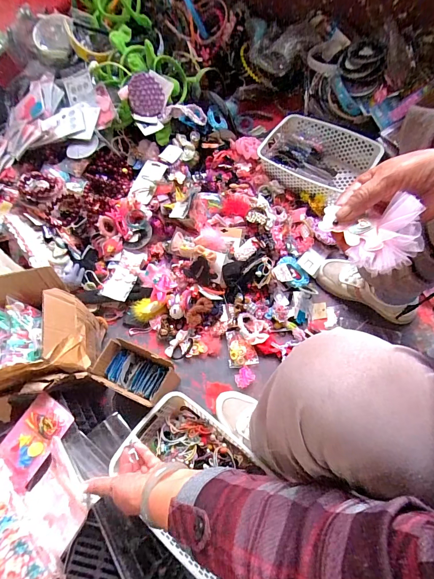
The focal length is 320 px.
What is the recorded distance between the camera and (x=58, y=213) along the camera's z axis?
0.81 metres

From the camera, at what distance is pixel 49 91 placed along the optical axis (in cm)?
95.1

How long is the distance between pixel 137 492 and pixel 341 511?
278mm

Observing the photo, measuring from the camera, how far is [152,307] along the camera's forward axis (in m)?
0.75

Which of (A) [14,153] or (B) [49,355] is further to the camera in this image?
(A) [14,153]

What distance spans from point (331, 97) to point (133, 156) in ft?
1.96

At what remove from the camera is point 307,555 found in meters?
0.23

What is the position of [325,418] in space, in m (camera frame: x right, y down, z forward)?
(0.086, 0.102, 0.251)

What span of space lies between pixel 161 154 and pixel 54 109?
339 millimetres

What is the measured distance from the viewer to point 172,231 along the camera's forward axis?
0.83 m

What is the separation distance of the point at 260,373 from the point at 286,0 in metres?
1.27

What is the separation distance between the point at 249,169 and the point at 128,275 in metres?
0.49

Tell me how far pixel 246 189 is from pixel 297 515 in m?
0.75

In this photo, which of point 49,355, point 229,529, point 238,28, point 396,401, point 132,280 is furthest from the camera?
point 238,28

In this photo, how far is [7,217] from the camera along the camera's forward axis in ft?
2.66

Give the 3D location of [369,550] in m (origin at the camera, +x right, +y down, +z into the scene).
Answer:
(0.092, 0.157, 0.190)

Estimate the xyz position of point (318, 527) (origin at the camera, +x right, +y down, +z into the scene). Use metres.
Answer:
(0.077, 0.181, 0.241)

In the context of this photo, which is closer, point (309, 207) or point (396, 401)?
point (396, 401)

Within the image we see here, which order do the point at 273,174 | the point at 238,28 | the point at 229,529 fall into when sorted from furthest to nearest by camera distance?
1. the point at 238,28
2. the point at 273,174
3. the point at 229,529

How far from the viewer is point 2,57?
3.410ft

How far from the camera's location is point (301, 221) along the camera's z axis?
828 mm

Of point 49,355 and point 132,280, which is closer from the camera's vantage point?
point 49,355

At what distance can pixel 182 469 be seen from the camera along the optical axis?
1.363ft
